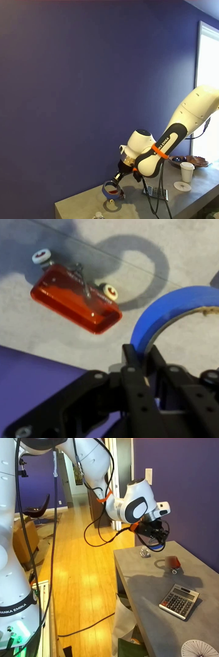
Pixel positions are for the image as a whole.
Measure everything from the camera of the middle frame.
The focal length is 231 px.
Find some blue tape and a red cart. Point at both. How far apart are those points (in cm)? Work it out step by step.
Blue tape: at (188, 296), depth ≈ 14.3 cm
Red cart: at (74, 302), depth ≈ 26.7 cm
Gap across the image ≈ 8.4 cm
Depth gap = 26.7 − 14.3 = 12.4 cm
Straight-line distance = √(gap across the image² + depth gap²) = √(8.4² + 12.4²) = 15.0 cm
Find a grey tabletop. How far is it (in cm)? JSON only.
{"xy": [2, 316], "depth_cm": 33.0}
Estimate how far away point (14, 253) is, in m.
0.254
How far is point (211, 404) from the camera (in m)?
0.092
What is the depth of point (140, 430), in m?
0.076
